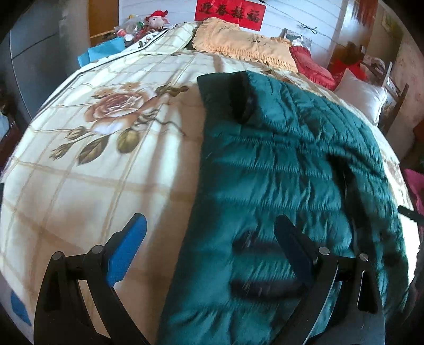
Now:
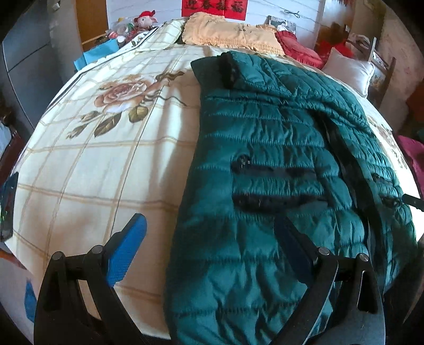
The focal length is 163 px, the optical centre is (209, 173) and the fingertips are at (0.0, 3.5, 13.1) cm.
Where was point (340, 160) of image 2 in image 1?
[354, 224]
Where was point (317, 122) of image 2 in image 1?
[336, 173]
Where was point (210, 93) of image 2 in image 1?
[217, 127]
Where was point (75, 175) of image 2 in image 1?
[55, 212]
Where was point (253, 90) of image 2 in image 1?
[270, 129]
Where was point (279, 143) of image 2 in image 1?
[293, 206]
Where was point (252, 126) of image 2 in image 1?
[265, 182]
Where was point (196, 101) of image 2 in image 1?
[198, 131]
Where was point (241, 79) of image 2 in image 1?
[258, 116]
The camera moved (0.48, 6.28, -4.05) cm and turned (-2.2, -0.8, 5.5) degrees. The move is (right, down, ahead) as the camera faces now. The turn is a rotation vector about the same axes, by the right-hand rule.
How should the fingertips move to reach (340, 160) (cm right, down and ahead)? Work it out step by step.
Match in image 1: (354, 224)
Lens distortion: too large to triangulate
Estimated depth ≈ 18.2 cm
Right of the camera ≈ 19.3 cm
Down from the camera ≈ -2.0 cm
From the fingertips = (right, down, depth) − fingertips = (19.3, -2.0, 18.2) − (0.0, 3.5, 13.1) = (19.3, -5.5, 5.1) cm
Between the fingers? no
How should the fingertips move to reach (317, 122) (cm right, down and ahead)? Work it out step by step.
Match in image 1: (336, 173)
Lens distortion: too large to triangulate
Estimated depth ≈ 22.8 cm
Right of the camera ≈ 18.6 cm
Down from the camera ≈ -8.8 cm
From the fingertips = (right, down, depth) − fingertips = (18.6, -8.8, 22.8) − (0.0, 3.5, 13.1) = (18.6, -12.3, 9.7) cm
Between the fingers? no
